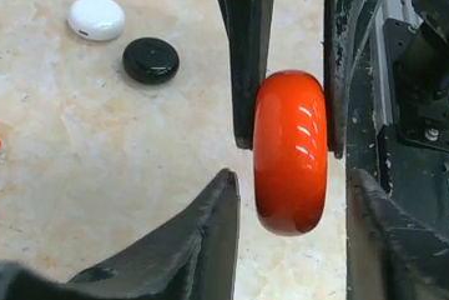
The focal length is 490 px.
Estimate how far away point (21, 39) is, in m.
0.417
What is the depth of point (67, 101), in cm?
39.2
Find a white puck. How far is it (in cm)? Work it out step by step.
Location: (95, 19)
Opposite edges: (69, 18), (124, 18)
Size in pixels = 124 - 69 = 55 px
True size ≈ 4.7 cm
Distance = focal length * true size / size in pixels = 490 * 4.7 / 55 = 41.9 cm
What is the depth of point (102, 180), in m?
0.357
